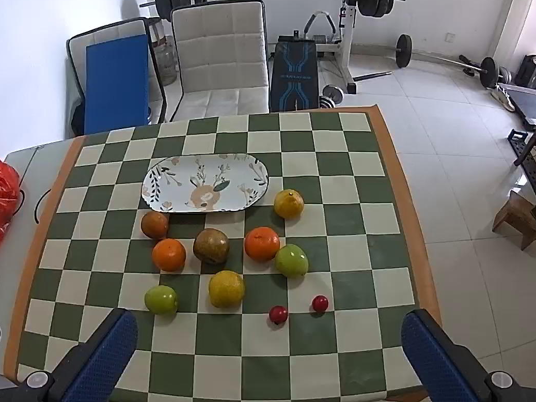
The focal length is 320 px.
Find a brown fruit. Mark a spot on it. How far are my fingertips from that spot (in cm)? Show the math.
Where the fingertips would meet: at (271, 307), depth: about 12.9 cm
Brown fruit: at (212, 245), depth: about 55.0 cm
Forward = object depth - fingertip depth = 55.0 - 12.9 = 42.1 cm
Right of the fingertips: about -9.9 cm
Down from the fingertips: about 0.7 cm
Total distance = sqrt(forward^2 + right^2 + down^2) = sqrt(42.1^2 + (-9.9)^2 + 0.7^2) = 43.3 cm
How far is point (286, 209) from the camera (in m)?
0.597
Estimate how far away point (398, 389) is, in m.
0.447
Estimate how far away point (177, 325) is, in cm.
52.2
